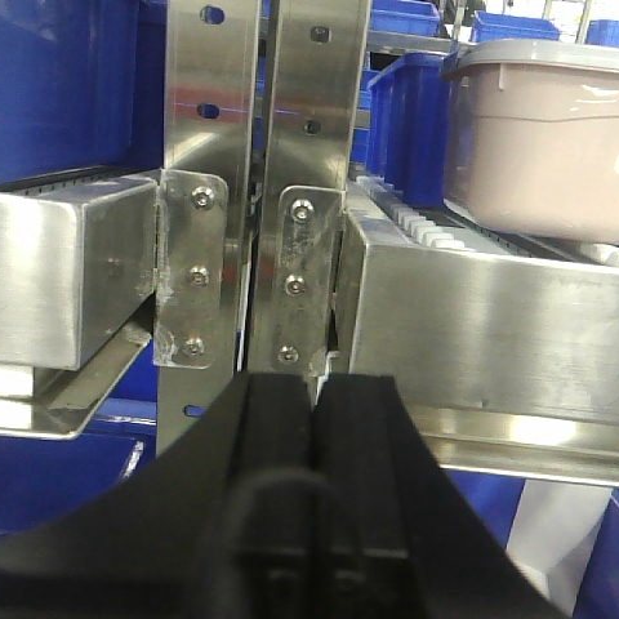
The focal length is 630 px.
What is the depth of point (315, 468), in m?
0.084
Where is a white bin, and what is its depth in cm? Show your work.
Location: (586, 142)
Endpoints: (579, 238), (597, 47)
Span in the image = sqrt((597 - 579)^2 + (238 - 47)^2) = 192 px
Real span ≈ 14.0 cm
Depth = focal length * real span / span in the image = 630 * 14.0 / 192 = 45.9 cm
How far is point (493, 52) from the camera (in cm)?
42.5
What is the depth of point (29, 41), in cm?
42.4
